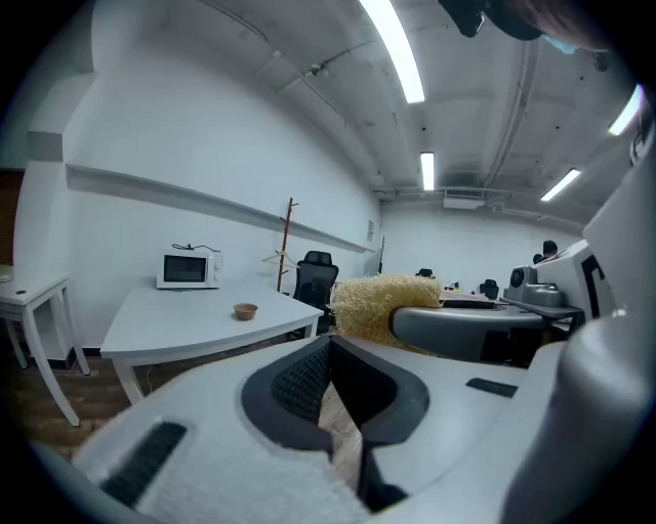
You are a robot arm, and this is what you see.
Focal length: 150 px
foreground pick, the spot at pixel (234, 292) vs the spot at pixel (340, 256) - the spot at pixel (234, 292)
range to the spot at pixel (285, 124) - 153 cm
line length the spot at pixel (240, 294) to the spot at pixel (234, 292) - 5 cm
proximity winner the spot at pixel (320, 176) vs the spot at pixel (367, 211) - the spot at pixel (320, 176)
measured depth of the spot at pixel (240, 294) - 97 cm
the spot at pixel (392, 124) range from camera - 188 cm
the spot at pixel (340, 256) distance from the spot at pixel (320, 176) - 158 cm
